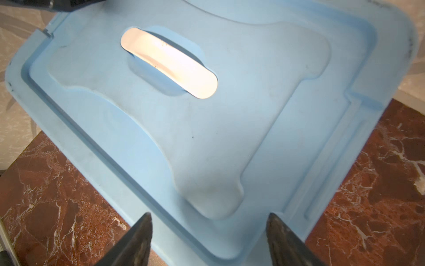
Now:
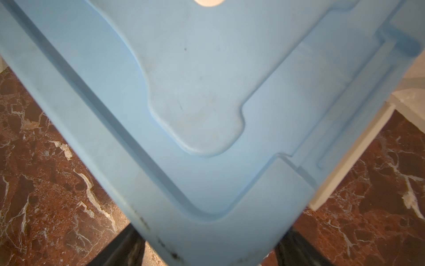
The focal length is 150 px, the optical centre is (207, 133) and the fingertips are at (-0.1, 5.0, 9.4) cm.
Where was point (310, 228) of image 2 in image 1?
[321, 224]
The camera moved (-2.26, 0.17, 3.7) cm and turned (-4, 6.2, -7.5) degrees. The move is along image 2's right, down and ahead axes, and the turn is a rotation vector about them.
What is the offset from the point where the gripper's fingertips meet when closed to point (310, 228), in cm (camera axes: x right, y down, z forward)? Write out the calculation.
In image 1: (321, 224)
Lens distortion: small
With the camera's turn undone = (321, 224) rotated by (4, -6.2, 7.5) degrees = (283, 216)
Shift in x = 283 - 310 = -27 px
Pixels from centre = 283 - 207 = 76 px
Depth = (focal length * move right - pixels from centre * move ahead) / shift = (150 * (-2.26) - 76 * 3.7) / (-27) = (-339 - 281.2) / (-27) = -620.2 / (-27) = 23.0 cm
Right of the camera: about 16.0 cm
Down from the camera: about 13.6 cm
From the fingertips = (right, down, depth) - fingertips = (16.0, 13.6, 23.0) - (-0.1, 5.0, 9.4) = (16.1, 8.6, 13.6) cm
Between the fingers? no
